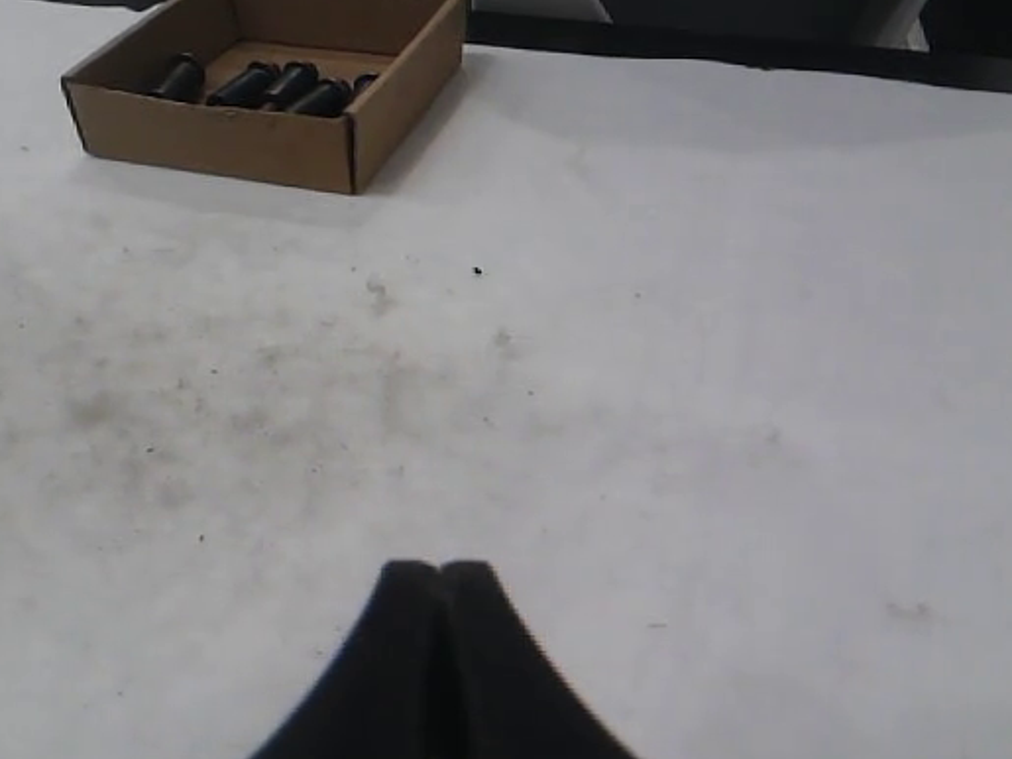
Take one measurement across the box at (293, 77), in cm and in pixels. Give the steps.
Real size ~ 17.3 cm
Endpoints: (95, 51), (437, 96)
Size in pixels = sqrt((437 - 95)**2 + (96 - 51)**2) = 345 px
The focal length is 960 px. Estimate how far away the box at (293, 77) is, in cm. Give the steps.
Distance = focal length * real size / size in pixels = 960 * 17.3 / 345 = 48.1 cm
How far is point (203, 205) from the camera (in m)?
0.45
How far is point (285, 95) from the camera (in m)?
0.50
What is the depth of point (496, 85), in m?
0.53
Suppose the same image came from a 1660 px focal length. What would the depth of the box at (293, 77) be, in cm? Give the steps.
Distance = focal length * real size / size in pixels = 1660 * 17.3 / 345 = 83.2 cm
